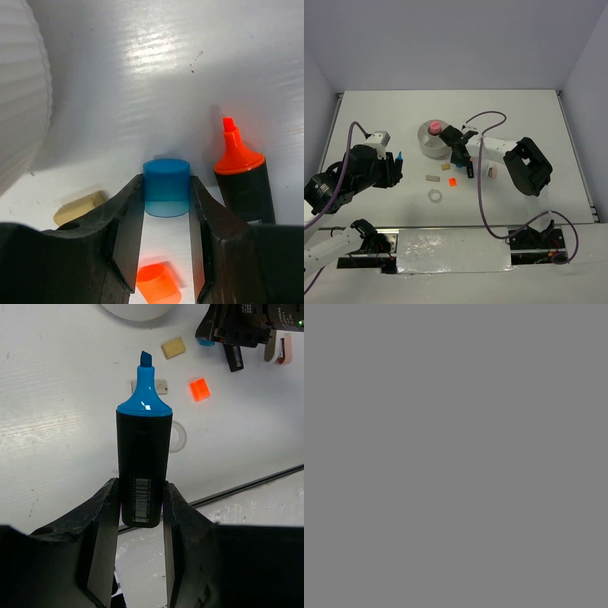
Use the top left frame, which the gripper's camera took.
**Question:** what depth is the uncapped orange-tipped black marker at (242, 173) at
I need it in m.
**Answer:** 0.123 m

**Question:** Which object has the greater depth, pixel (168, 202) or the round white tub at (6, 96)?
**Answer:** pixel (168, 202)

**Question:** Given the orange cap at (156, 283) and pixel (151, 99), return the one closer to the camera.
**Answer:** pixel (151, 99)

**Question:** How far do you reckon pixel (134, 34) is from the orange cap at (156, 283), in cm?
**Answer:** 16.3 cm

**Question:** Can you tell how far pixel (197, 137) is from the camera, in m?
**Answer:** 0.135 m

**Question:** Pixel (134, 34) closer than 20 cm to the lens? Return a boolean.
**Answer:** true

